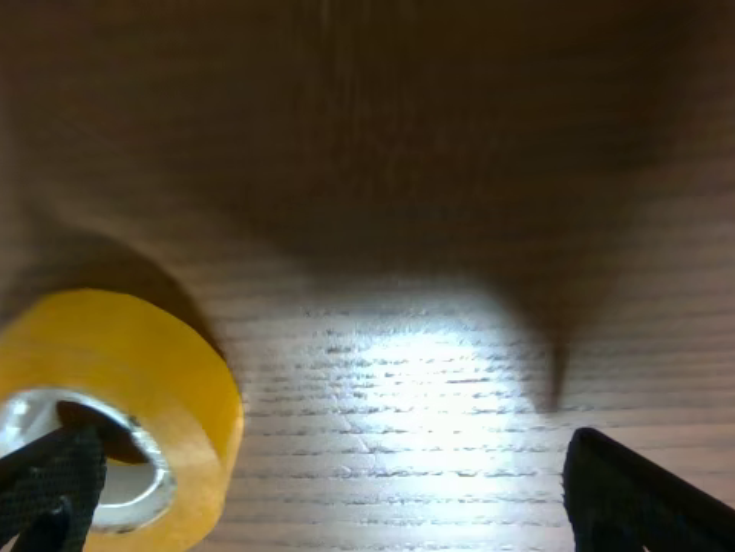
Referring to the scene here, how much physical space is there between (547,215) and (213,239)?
0.059m

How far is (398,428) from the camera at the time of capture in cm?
10.8

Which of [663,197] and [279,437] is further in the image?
[279,437]

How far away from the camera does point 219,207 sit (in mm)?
87

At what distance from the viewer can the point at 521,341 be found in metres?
0.099

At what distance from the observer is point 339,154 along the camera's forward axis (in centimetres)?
8.4

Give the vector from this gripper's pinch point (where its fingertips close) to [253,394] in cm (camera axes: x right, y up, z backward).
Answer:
(-1.6, 0.9, -1.0)

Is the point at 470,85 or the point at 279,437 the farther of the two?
the point at 279,437

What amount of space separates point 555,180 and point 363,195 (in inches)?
1.27

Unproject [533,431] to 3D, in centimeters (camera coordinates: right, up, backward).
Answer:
(3.5, -3.3, -10.8)

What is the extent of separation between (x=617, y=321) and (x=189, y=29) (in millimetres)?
91

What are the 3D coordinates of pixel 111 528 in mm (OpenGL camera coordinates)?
(-52, -51, -96)

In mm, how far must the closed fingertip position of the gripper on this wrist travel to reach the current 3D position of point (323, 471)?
22

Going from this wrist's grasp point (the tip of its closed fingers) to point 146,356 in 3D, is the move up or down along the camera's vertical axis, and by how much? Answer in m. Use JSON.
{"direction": "up", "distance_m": 0.020}

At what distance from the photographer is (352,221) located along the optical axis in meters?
0.089

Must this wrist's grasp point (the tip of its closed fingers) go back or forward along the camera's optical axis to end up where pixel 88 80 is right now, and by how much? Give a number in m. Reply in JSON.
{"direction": "back", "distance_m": 0.017}

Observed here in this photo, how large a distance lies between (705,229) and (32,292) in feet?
0.412

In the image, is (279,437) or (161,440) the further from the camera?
(279,437)

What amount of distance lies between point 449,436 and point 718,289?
5.8 centimetres

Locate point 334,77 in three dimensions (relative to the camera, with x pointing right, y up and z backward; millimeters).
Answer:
(-5, 31, -79)

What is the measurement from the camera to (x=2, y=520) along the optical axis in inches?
2.57

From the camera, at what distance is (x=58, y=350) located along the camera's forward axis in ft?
0.263

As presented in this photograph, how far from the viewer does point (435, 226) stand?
3.51 inches

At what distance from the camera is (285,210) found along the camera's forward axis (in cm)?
8.8

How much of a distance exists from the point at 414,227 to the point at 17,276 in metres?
0.078
